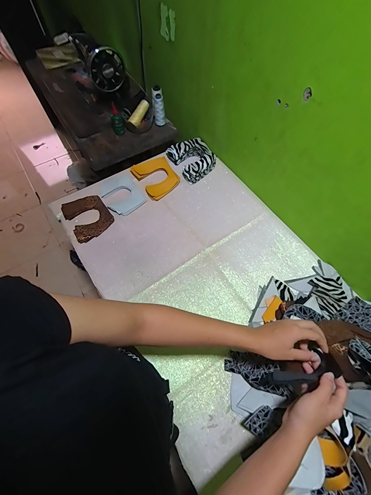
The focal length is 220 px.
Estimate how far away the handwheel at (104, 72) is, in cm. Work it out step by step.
Edges: (106, 46), (106, 93)
True size ≈ 17.2 cm
Size in the image = 93 − 46 = 47 px
Distance = focal length × true size ÷ size in the image = 220 × 17.2 ÷ 47 = 80.5 cm
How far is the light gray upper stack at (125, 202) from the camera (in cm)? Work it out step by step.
Edges: (110, 180), (133, 211)
True size ≈ 13.3 cm
Size in the image = √((133 − 110)² + (211 − 180)²) = 39 px
Distance = focal length × true size ÷ size in the image = 220 × 13.3 ÷ 39 = 75.0 cm
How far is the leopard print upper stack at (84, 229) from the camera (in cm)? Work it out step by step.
Edges: (76, 199), (98, 236)
True size ≈ 13.7 cm
Size in the image = √((98 − 76)² + (236 − 199)²) = 43 px
Distance = focal length × true size ÷ size in the image = 220 × 13.7 ÷ 43 = 70.1 cm
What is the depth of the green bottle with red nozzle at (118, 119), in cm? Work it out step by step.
Edges: (112, 101), (120, 136)
True size ≈ 13.8 cm
Size in the image = √((120 − 112)² + (136 − 101)²) = 36 px
Distance = focal length × true size ÷ size in the image = 220 × 13.8 ÷ 36 = 84.3 cm
